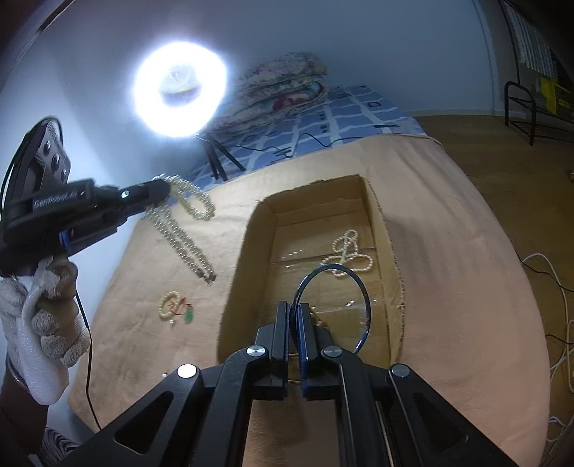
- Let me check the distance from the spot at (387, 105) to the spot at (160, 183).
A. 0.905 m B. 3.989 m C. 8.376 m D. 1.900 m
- A
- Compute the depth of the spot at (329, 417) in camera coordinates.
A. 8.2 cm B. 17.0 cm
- B
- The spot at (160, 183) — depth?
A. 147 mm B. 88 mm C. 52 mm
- A
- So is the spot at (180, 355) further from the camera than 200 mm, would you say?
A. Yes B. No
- A
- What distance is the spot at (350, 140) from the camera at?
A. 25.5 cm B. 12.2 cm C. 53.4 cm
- C
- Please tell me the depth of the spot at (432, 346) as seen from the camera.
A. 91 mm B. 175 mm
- B
